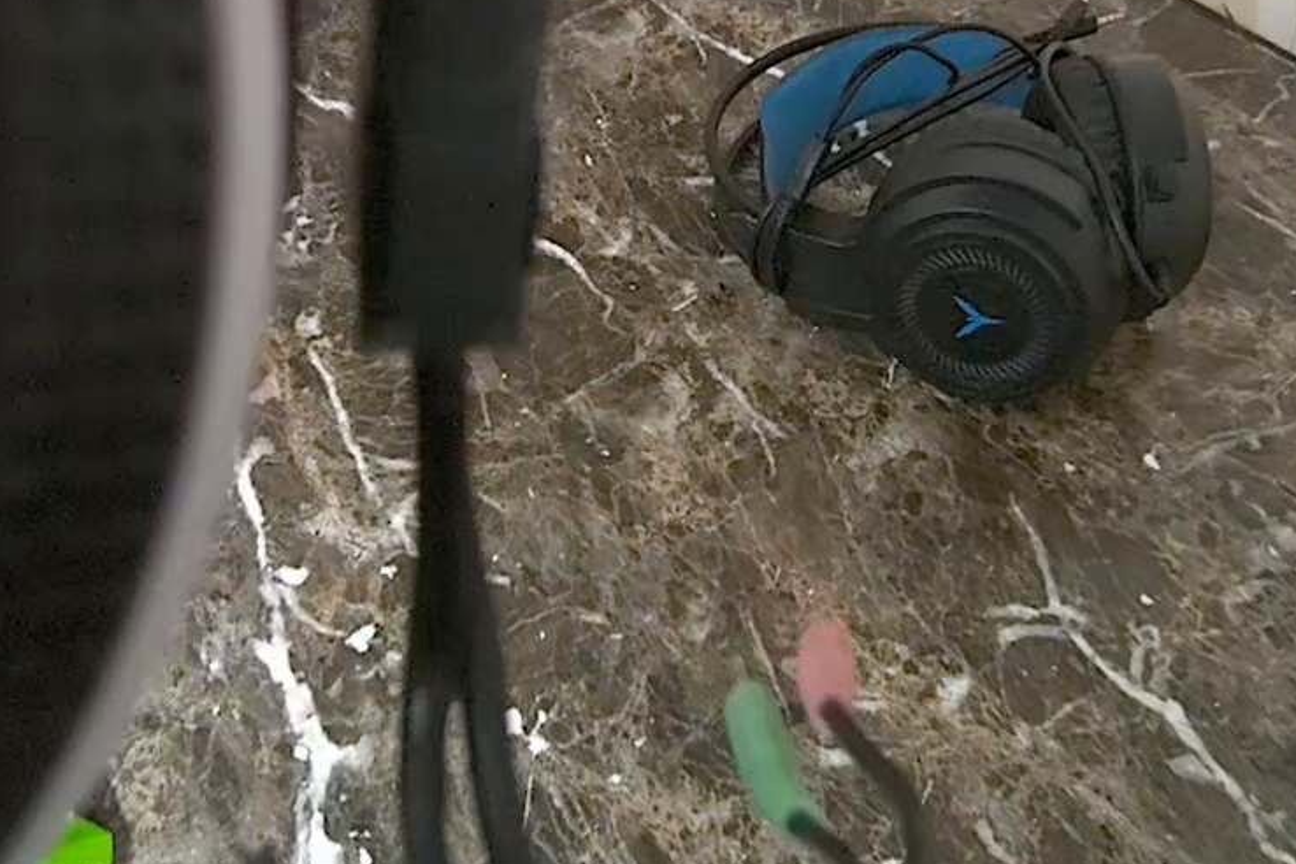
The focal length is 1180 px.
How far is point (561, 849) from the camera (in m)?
0.365
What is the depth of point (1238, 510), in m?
0.432
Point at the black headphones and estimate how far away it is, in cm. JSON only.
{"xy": [982, 216], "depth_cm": 40.8}
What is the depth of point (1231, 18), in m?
0.665
